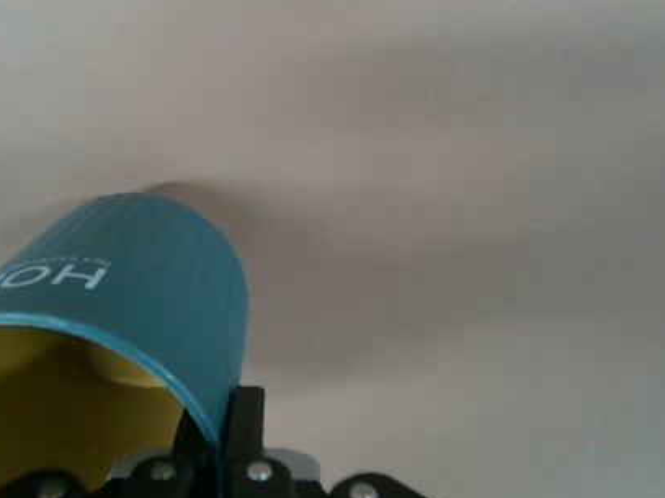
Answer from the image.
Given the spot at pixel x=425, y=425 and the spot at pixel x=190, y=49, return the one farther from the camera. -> For the spot at pixel x=425, y=425 versus the spot at pixel x=190, y=49, the deeper object is the spot at pixel x=425, y=425.
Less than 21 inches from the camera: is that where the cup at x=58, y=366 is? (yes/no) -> yes
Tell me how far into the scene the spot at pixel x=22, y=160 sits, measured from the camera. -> Along the camera's viewing axis, the spot at pixel x=22, y=160 is 8.6 inches out.
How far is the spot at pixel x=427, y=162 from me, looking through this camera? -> The distance between the camera and the spot at pixel x=427, y=162 comes out to 9.2 inches.
